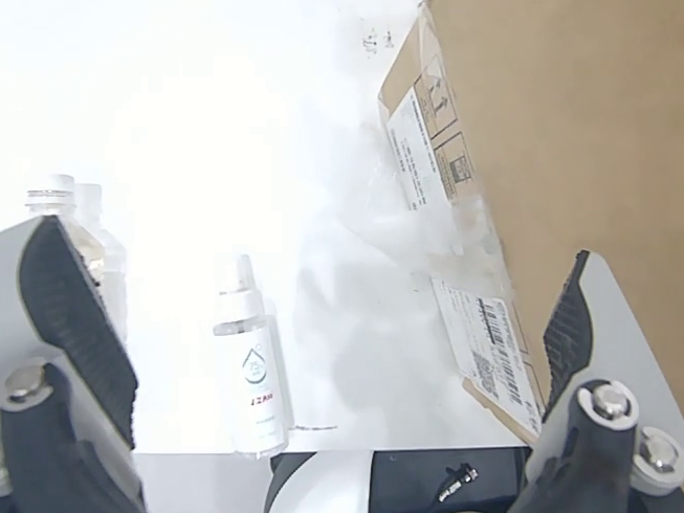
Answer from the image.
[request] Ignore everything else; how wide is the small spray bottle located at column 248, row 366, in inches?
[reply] 1.6 inches.
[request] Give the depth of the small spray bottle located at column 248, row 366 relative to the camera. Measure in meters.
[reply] 0.345 meters.
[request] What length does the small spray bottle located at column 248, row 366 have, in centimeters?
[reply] 13.9 centimeters.
